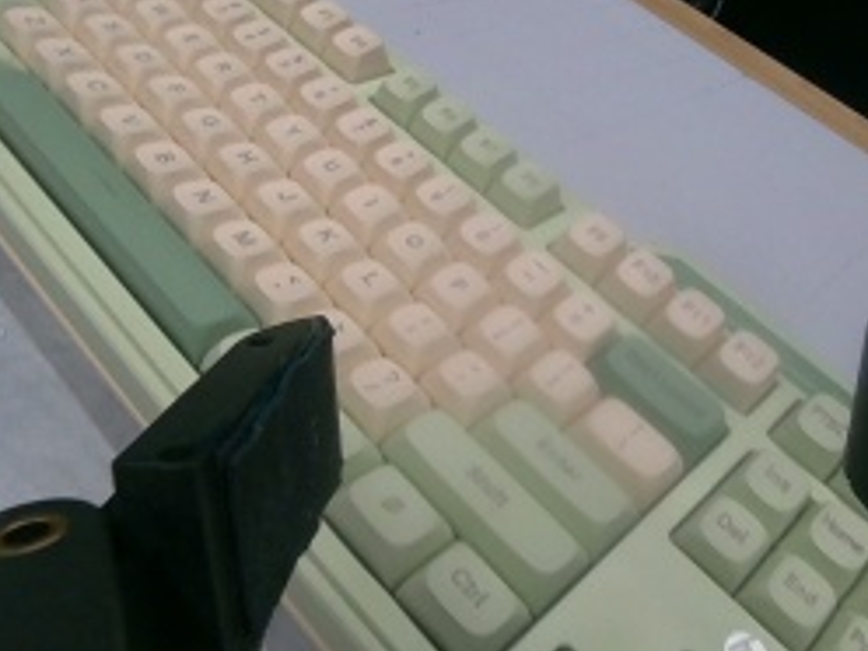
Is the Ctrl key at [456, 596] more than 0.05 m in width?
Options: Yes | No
No
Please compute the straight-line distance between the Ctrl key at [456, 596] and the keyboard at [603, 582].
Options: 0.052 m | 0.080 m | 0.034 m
0.034 m
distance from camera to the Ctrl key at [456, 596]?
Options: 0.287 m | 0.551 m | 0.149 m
0.149 m
